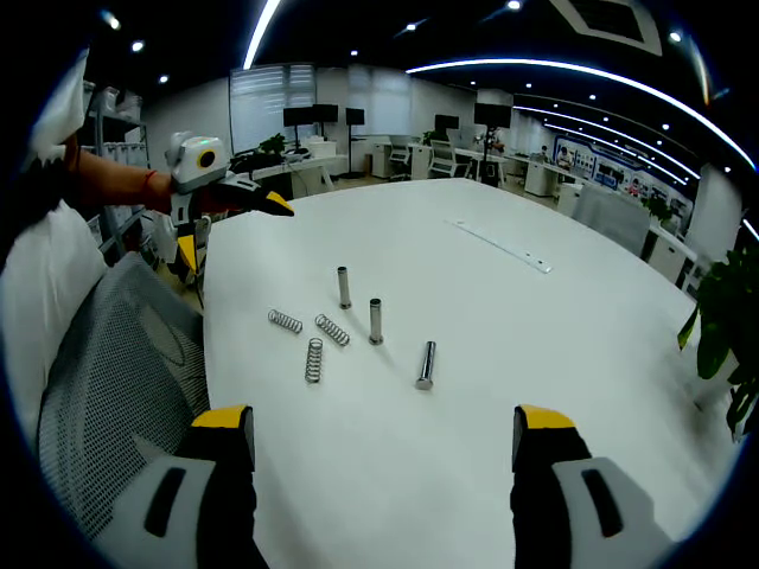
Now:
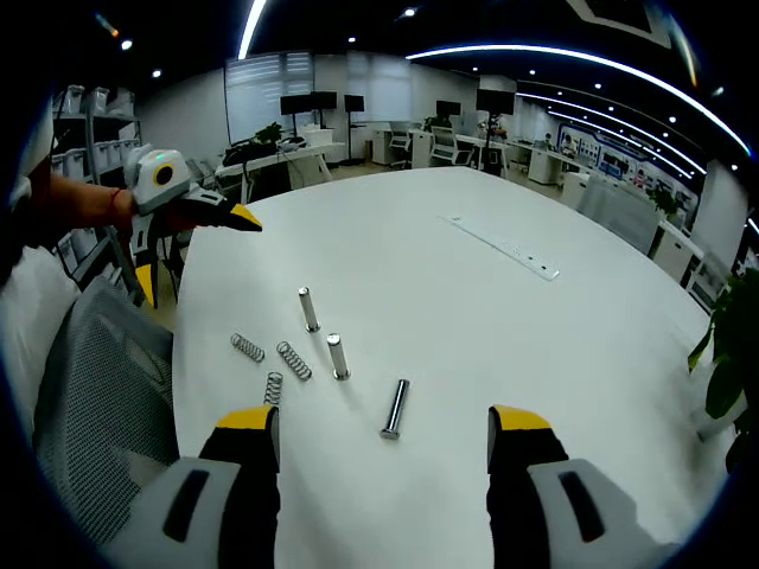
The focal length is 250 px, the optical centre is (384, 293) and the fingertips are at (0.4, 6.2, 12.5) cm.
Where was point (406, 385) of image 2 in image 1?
[434, 347]
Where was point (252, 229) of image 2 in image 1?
[285, 214]
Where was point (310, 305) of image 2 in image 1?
[345, 282]
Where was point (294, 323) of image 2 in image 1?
[328, 301]
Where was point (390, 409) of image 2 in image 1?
[422, 363]
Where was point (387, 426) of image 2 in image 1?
[421, 376]
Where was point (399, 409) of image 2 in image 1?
[430, 363]
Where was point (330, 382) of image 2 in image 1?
[366, 347]
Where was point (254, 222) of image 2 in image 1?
[287, 207]
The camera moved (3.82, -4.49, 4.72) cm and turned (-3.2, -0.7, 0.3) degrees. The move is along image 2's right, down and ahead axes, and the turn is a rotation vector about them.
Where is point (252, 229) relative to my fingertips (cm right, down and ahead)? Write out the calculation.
Match in image 1: (285, 214)
Lens distortion: too large to triangulate
Estimated depth ≈ 26.7 cm
Right of the camera ≈ -16.2 cm
Down from the camera ≈ -7.8 cm
From the fingertips = (right, down, depth) − fingertips = (-16.2, -7.8, 26.7) − (0.4, 6.2, 12.5) = (-16.6, -14.0, 14.2) cm
Between the fingers? no
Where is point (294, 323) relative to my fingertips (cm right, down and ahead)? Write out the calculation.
Match in image 1: (328, 301)
Lens distortion: too large to triangulate
Estimated depth ≈ 29.9 cm
Right of the camera ≈ -11.3 cm
Down from the camera ≈ 3.7 cm
From the fingertips = (right, down, depth) − fingertips = (-11.3, 3.7, 29.9) − (0.4, 6.2, 12.5) = (-11.7, -2.5, 17.4) cm
Between the fingers? no
